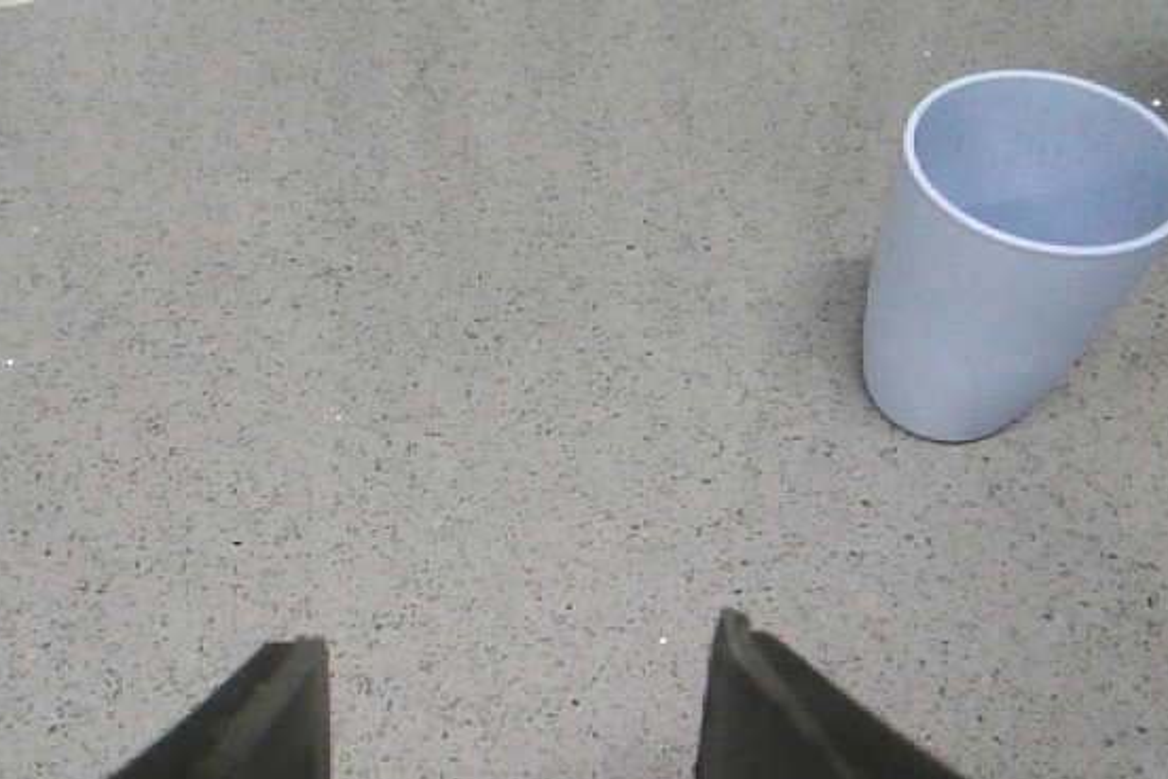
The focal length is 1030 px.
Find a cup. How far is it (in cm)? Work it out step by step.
Pixel: (1037, 200)
Edges: (980, 437), (1068, 77)
Size in the image = √((1068 - 980)² + (437 - 77)²) = 371 px
Physical size ≈ 11.5 cm
Depth = focal length × physical size / size in the image = 1030 × 11.5 / 371 = 31.9 cm
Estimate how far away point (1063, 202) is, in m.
0.334
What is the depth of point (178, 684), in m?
0.330
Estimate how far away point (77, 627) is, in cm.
34.3
